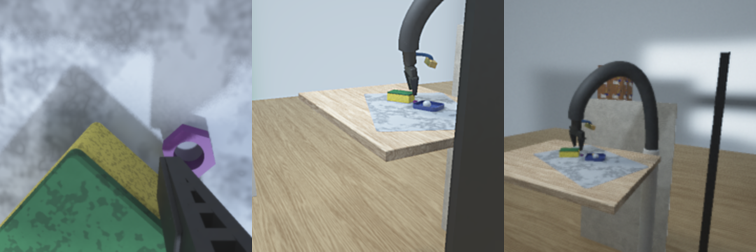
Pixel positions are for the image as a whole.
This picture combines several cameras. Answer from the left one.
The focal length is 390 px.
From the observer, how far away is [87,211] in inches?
4.40

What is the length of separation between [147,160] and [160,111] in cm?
1.9

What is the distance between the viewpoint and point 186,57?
130mm

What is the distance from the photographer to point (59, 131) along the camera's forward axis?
14.4 cm

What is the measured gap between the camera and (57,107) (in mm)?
141

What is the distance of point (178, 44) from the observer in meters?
0.129

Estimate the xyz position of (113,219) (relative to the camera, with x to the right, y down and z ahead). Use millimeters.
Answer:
(-4, 27, 111)

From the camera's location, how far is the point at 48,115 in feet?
0.469

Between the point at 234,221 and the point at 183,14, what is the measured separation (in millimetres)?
72

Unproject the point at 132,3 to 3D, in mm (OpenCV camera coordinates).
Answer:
(2, -41, 127)

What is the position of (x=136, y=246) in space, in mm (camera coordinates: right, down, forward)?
(3, 35, 113)

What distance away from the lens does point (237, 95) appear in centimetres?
13.1

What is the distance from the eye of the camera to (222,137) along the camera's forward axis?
13.6 centimetres

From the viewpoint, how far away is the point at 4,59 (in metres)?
0.139
